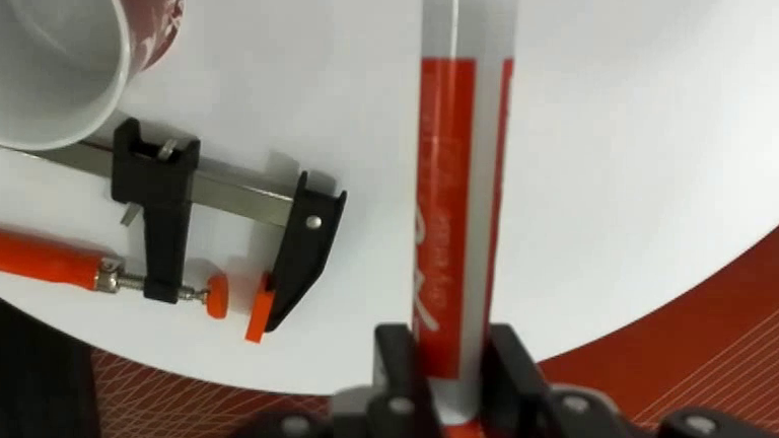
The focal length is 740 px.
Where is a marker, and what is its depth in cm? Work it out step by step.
Location: (454, 200)
Opposite edges: (416, 186), (501, 191)
Span in pixels = √((501 - 416)² + (191 - 186)²) = 85 px
Real span ≈ 1.6 cm
Depth = focal length · real span / span in pixels = 740 · 1.6 / 85 = 13.9 cm
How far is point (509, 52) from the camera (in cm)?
13.7
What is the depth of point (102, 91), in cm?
33.4
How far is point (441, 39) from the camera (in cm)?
13.5
